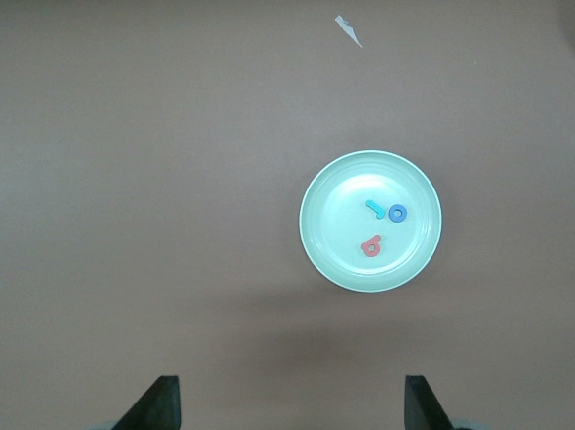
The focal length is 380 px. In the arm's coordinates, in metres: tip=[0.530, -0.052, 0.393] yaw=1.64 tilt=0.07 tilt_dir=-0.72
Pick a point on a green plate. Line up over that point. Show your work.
Green plate: pixel (370, 215)
Going straight down, the gripper lands at: (323, 247)
Error right in the image: about 0.067 m
Error up in the image: about 0.043 m
Image right, in the arm's axes = (cos(yaw), sin(yaw)) = (cos(1.64), sin(1.64)) = (-0.069, 0.998)
Image up, in the arm's axes = (-sin(yaw), cos(yaw)) = (-0.998, -0.069)
Move = error right * image right + error up * image up = 0.067 * (-0.069, 0.998) + 0.043 * (-0.998, -0.069) = (-0.048, 0.064) m
Goal = tip + move = (0.530, -0.052) + (-0.048, 0.064) = (0.482, 0.012) m
Distance to move = sqrt((-0.048)^2 + 0.064^2) = 0.080 m
Lined up to begin with (within 0.02 m)? 0.080 >= 0.02, so no
